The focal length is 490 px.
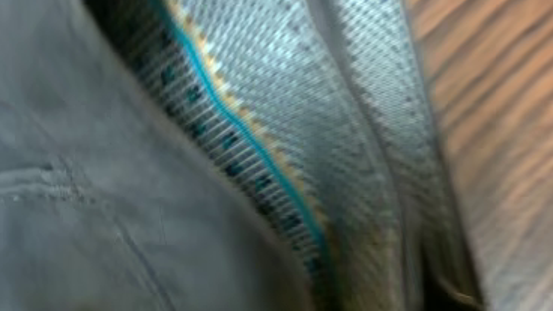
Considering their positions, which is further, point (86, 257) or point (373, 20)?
point (86, 257)

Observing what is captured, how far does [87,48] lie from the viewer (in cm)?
14.9

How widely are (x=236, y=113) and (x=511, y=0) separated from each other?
0.278 feet

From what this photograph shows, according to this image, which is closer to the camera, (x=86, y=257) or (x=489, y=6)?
(x=489, y=6)

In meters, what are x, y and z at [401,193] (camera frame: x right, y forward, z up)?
(0.036, 0.136, -0.011)

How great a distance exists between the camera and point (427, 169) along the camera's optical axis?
0.451 feet

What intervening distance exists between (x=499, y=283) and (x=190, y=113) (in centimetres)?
10.5

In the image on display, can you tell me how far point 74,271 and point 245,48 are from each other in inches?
3.51

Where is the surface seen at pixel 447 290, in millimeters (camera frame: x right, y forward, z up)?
(51, 140, -40)

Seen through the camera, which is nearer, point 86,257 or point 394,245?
point 394,245

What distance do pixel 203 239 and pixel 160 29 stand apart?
0.06 metres

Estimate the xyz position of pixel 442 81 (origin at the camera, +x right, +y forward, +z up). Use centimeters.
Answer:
(4.8, 13.9, 2.1)

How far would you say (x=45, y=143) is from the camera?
15.4 centimetres

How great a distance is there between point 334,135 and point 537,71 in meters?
0.06

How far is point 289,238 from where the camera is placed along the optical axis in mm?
147

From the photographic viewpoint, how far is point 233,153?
147mm

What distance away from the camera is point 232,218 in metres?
0.15

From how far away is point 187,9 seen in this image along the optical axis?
145 mm

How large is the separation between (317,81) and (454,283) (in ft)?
0.23

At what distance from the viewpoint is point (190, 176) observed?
0.491 ft

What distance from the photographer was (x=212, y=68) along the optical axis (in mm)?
145
